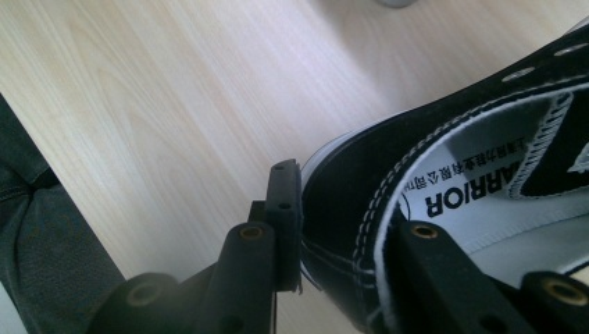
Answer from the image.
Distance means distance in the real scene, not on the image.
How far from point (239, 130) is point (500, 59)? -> 20.7 centimeters
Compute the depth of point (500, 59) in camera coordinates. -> 23.0 centimeters
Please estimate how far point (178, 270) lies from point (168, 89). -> 13.6 centimeters
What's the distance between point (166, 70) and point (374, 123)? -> 16.3 centimeters
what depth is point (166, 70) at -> 22.8 centimeters
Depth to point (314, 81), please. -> 22.9 centimeters
